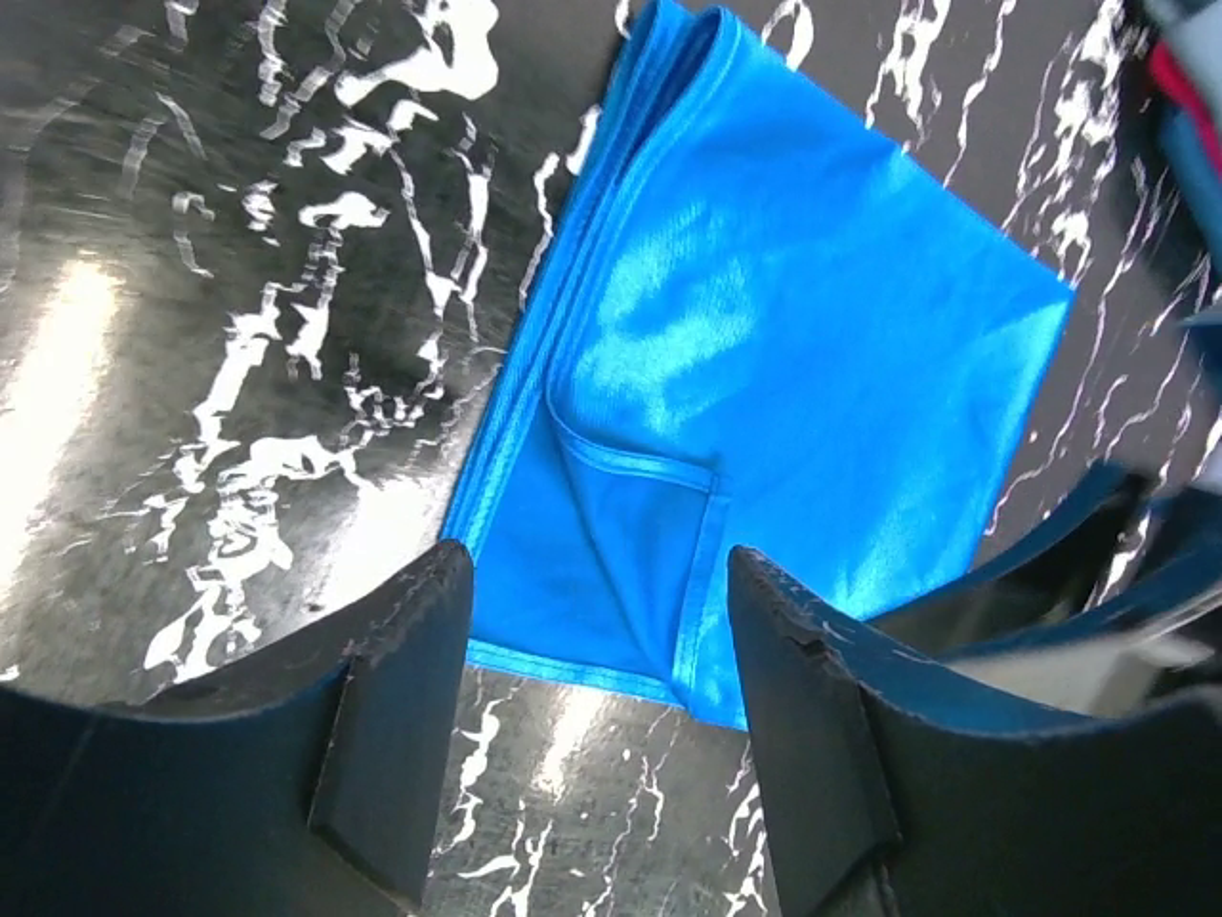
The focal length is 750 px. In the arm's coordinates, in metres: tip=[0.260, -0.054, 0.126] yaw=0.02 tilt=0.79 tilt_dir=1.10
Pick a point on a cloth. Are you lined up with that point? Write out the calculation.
Cloth: at (783, 352)
Spot straight below the gripper: (459, 461)
Error right in the image ≈ 0.130 m
Error up in the image ≈ 0.037 m
Image right, in the arm's axes = (cos(yaw), sin(yaw)) = (cos(0.02), sin(0.02)) = (1.000, 0.020)
Image up, in the arm's axes = (-sin(yaw), cos(yaw)) = (-0.020, 1.000)
Move = error right · image right + error up · image up = 0.130 · (1.000, 0.020) + 0.037 · (-0.020, 1.000) = (0.129, 0.040) m
New position = tip + move = (0.260, -0.054) + (0.129, 0.040) = (0.389, -0.014) m
Distance to move = √(0.129² + 0.040²) = 0.135 m
Lined up (within 0.02 m)? 0.135 ≥ 0.02, so no
